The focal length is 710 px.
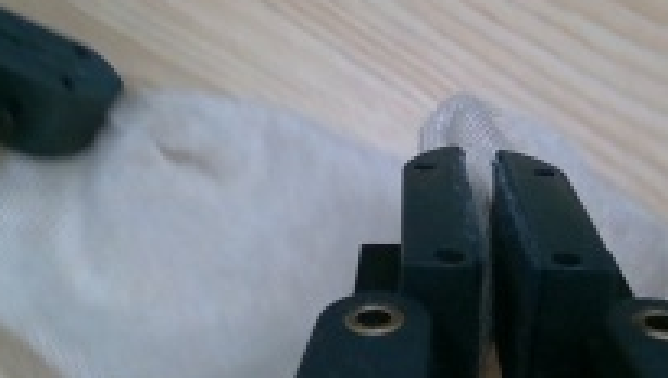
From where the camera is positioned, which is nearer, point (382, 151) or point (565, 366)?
point (565, 366)

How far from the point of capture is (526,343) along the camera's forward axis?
76 mm

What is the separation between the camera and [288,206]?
0.486 ft

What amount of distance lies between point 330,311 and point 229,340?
0.195 ft

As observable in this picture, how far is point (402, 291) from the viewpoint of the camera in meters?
0.08

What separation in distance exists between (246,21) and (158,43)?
2.4 cm

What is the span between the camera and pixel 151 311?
135 mm

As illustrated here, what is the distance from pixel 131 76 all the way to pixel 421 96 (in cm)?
7.6

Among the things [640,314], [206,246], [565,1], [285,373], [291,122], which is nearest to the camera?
[640,314]

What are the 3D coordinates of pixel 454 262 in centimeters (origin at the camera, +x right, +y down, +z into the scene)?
(1.3, 0.8, 7.6)

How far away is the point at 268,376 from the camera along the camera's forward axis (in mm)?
122

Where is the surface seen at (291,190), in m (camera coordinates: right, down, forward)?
(-0.008, 0.000, 0.151)

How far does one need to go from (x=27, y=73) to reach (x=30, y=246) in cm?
3.5

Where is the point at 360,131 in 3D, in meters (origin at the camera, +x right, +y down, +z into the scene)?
(0.007, -0.014, 0.173)

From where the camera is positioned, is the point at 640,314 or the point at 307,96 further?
the point at 307,96

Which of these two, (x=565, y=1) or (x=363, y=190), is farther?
(x=565, y=1)

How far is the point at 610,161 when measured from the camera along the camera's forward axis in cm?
16.0

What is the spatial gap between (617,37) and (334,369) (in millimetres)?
154

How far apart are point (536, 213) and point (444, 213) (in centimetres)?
1.1

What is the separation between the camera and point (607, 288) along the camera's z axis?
72 millimetres

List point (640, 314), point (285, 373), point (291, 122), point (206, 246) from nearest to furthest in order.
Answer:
point (640, 314) → point (285, 373) → point (206, 246) → point (291, 122)

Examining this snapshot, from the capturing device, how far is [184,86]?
187mm

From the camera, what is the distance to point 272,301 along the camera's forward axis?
0.13 m
